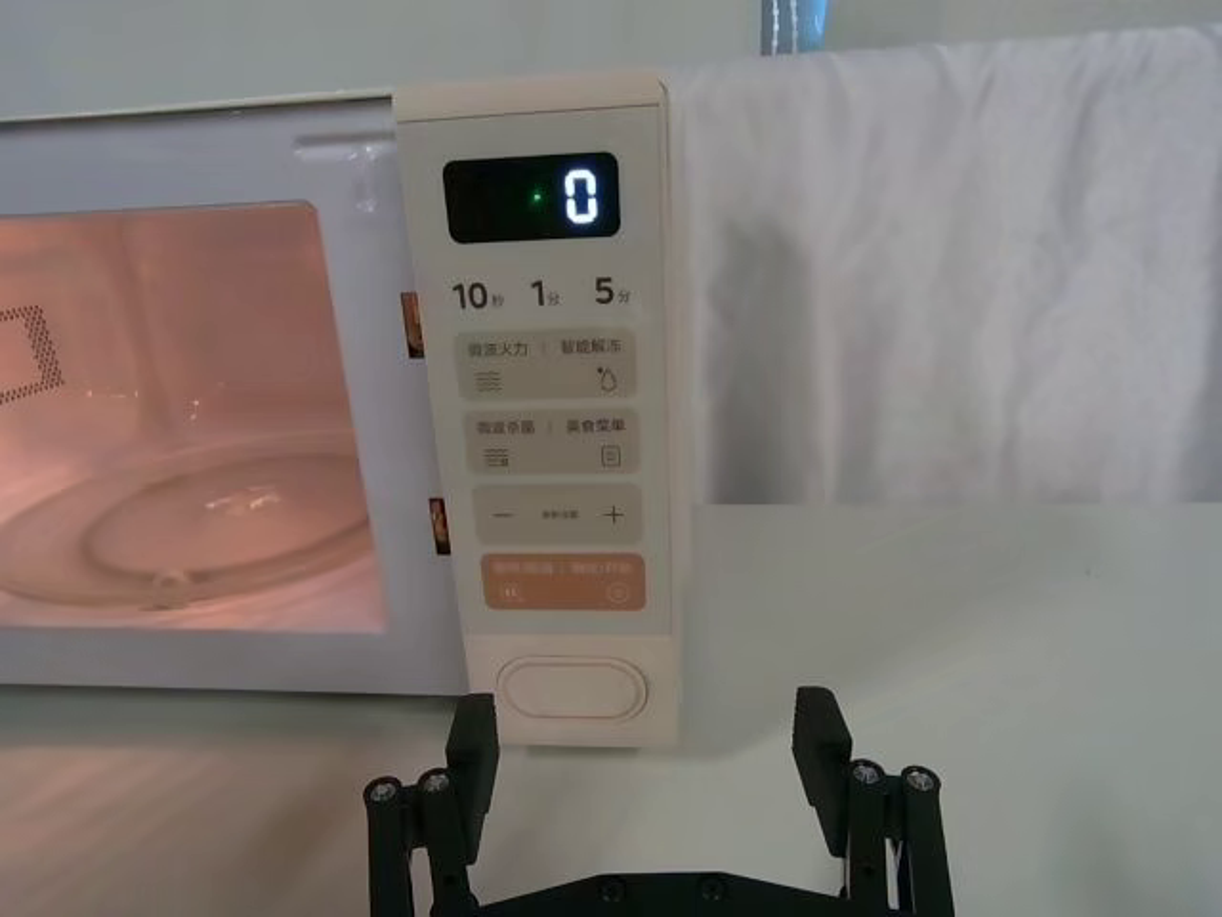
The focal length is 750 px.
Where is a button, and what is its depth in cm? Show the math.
Position in the image: (541, 686)
Edges: (499, 688), (646, 688)
Size in pixels = 646 − 499 = 147 px
Actual size ≈ 5.7 cm
Distance from the camera = focal length × actual size ÷ size in pixels = 750 × 5.7 ÷ 147 = 29.1 cm
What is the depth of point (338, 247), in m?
0.237
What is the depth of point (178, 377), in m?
0.586
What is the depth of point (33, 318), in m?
0.491
